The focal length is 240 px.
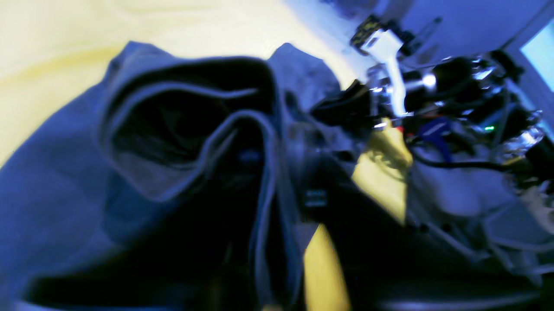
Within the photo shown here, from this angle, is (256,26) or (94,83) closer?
(94,83)

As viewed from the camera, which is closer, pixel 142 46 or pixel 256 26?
pixel 142 46

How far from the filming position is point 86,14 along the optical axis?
0.709 feet

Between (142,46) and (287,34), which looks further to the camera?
(287,34)

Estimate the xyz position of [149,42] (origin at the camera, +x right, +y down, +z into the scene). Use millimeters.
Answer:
(-135, -118, 237)

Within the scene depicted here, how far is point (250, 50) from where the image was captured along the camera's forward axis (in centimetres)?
32.2

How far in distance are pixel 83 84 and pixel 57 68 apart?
0.069ft

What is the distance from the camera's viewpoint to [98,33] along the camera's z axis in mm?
212

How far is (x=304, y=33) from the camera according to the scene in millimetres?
445

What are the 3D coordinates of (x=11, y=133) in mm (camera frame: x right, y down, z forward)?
(-164, -15, 139)

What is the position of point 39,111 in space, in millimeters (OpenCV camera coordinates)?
(-162, -31, 155)

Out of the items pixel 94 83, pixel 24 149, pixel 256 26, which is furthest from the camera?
pixel 256 26

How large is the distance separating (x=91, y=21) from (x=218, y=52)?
12.2cm

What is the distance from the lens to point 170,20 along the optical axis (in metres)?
0.274

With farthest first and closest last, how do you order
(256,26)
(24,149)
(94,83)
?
(256,26), (94,83), (24,149)

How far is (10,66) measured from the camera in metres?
0.160

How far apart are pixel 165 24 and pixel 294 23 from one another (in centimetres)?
25.8

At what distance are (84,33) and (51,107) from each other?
8.9 centimetres

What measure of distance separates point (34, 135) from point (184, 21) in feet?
0.701

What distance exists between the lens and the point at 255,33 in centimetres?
35.7

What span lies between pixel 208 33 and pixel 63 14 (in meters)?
0.141

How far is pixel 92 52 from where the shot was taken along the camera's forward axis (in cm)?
20.0

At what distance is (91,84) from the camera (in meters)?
0.183
